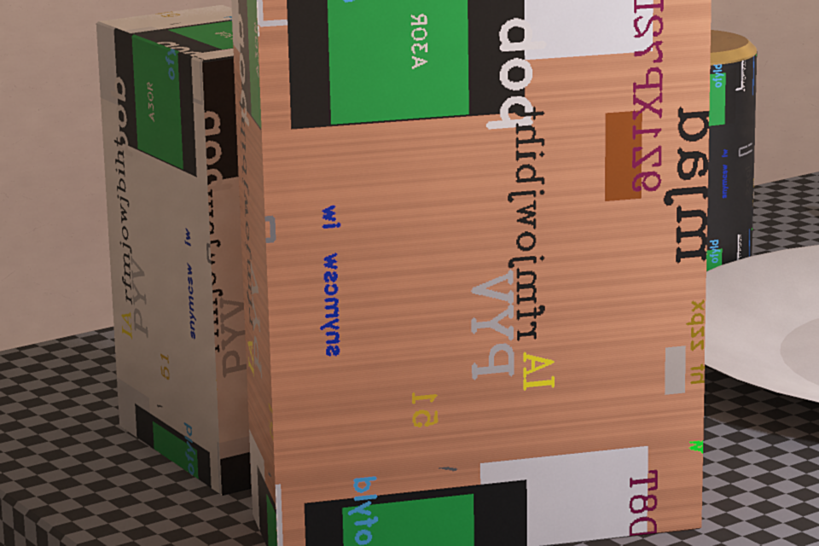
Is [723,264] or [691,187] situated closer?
[691,187]

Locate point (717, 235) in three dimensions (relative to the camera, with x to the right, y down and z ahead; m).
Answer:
(0.148, -0.018, 1.161)

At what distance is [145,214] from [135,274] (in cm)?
3.1

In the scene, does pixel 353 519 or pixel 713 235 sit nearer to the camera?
pixel 353 519

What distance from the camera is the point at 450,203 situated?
848 millimetres

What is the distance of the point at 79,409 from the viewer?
1.04 m

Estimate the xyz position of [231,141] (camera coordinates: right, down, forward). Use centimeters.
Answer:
(-6.7, -5.0, 91.1)

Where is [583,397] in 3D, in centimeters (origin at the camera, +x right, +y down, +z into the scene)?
(6.4, 4.5, 88.2)

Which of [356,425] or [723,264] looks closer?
[356,425]

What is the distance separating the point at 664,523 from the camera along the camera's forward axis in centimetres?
90.4

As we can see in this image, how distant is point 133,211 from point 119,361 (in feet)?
0.24

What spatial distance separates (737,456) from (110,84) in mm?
294

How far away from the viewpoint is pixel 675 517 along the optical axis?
904 mm

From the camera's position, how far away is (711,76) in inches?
44.75

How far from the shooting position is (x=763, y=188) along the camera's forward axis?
4.478 ft

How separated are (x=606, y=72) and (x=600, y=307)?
86 mm

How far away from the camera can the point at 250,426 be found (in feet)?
3.00

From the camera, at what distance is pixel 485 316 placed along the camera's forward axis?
864mm

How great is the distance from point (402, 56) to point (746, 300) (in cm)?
35.2

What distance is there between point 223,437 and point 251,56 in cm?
17.6

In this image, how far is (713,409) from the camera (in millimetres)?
1030
